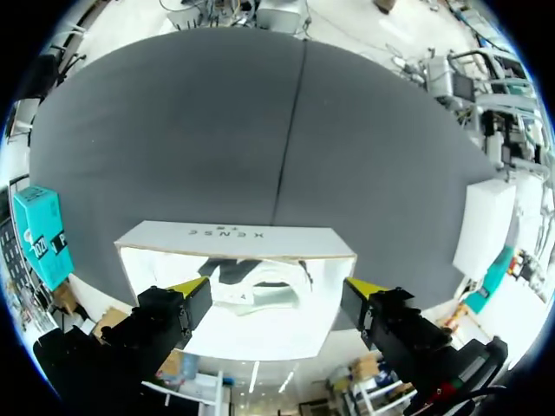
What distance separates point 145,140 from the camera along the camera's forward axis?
0.251 metres

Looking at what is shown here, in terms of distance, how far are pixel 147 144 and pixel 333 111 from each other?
0.337 metres

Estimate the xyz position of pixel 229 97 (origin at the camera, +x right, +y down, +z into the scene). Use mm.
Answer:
(-82, -190, 249)

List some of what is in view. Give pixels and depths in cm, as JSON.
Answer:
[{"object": "shoebox", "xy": [231, 236], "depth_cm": 27.0}, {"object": "shoe", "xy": [260, 290], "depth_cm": 29.2}]

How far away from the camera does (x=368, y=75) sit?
25.0 centimetres

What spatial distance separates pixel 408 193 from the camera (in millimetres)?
330

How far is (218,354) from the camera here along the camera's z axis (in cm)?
29.8

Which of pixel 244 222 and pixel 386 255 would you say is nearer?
pixel 244 222

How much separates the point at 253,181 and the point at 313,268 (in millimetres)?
204

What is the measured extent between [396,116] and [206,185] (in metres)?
0.391

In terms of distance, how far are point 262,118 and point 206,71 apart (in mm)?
140

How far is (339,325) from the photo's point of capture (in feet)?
1.428

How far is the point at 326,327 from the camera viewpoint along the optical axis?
0.965 feet

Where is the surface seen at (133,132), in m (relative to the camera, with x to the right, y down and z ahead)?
(-0.277, -0.155, 0.241)

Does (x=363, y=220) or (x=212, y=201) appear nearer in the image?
(x=212, y=201)

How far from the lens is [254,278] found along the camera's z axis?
25.5 centimetres

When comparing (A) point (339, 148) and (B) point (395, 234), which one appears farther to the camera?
(B) point (395, 234)

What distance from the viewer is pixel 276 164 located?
0.955 feet
